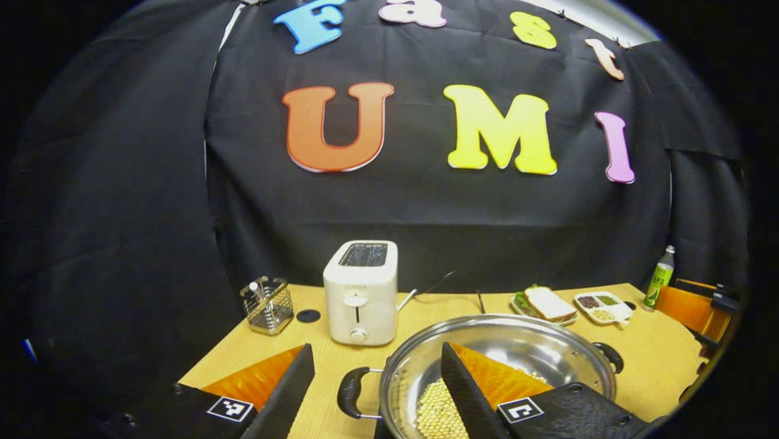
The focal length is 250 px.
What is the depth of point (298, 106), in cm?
57.2
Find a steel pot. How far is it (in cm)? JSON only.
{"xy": [522, 340], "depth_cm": 27.5}
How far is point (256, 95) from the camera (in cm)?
55.6
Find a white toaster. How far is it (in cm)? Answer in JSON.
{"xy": [360, 273], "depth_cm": 38.6}
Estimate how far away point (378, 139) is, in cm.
60.5
